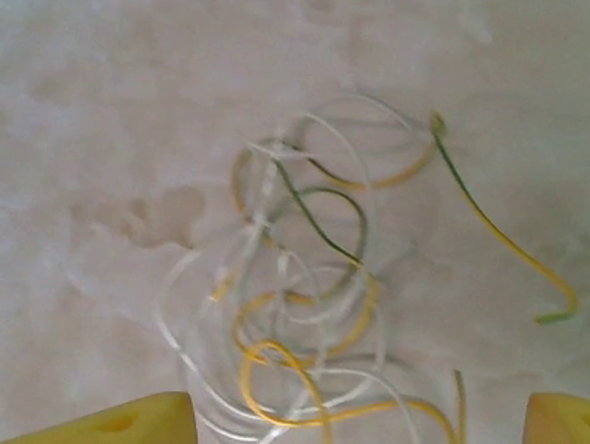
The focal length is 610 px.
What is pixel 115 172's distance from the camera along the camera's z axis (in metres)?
0.28

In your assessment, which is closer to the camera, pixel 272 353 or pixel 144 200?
pixel 272 353

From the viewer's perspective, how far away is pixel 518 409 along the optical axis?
17.6cm

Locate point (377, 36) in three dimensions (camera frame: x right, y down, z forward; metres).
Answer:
(0.032, -0.072, 0.230)

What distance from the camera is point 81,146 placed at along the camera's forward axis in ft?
0.96

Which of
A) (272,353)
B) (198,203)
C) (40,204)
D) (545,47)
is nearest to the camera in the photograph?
(545,47)

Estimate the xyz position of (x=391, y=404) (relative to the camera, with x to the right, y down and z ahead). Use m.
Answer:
(0.031, 0.058, 0.195)

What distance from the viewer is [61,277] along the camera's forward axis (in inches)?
10.99

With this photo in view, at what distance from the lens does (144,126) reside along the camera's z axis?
27.8 centimetres

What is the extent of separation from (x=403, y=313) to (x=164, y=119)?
140 millimetres

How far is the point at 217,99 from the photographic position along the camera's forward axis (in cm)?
26.1

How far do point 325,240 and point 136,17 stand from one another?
0.16m

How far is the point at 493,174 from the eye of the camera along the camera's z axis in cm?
19.6

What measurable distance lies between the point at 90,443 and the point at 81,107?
250 millimetres

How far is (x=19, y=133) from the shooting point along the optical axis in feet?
1.04

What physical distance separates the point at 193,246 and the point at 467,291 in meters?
0.11

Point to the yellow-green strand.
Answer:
[504,242]

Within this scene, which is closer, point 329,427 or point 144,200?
point 329,427
